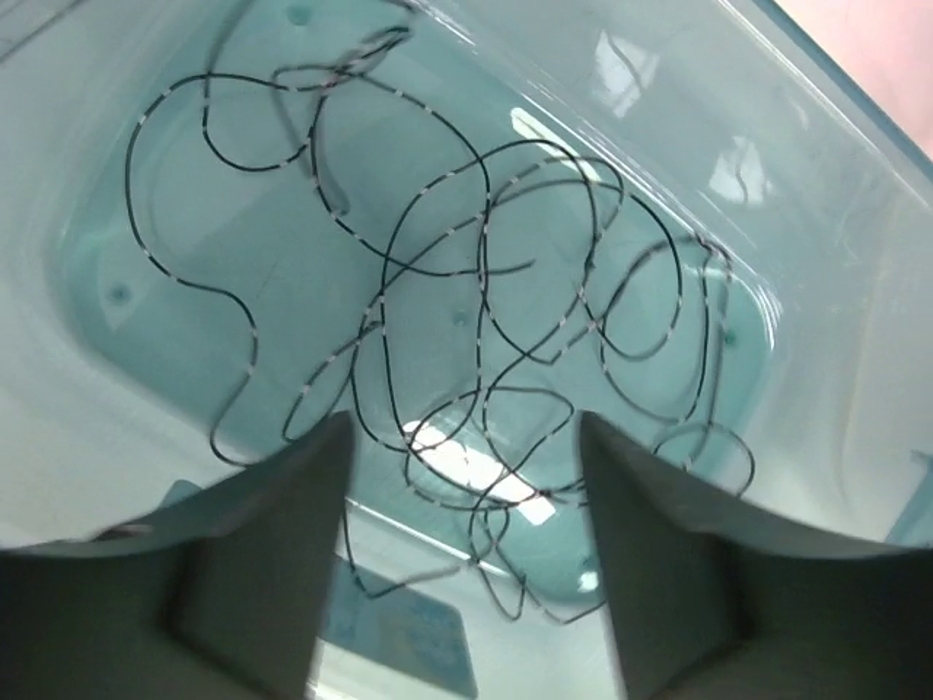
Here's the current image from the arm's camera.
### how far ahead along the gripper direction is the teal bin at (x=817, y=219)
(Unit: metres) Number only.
0.130

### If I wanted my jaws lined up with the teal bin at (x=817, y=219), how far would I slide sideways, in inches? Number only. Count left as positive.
-6.6

